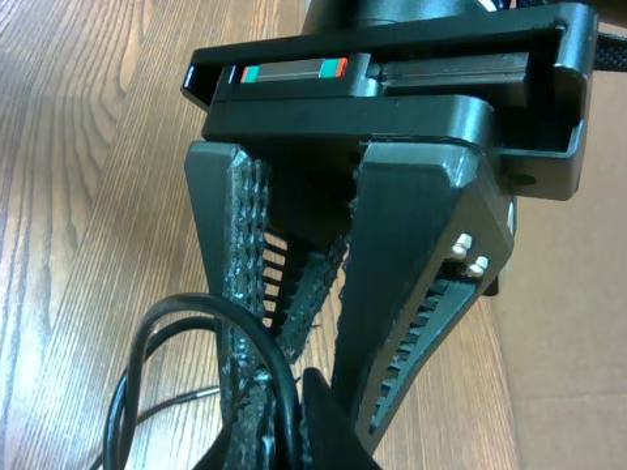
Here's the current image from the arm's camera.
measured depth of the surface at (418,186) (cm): 8
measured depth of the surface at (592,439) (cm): 47
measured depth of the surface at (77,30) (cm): 45
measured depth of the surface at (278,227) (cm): 12
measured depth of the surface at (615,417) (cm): 46
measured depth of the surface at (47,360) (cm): 32
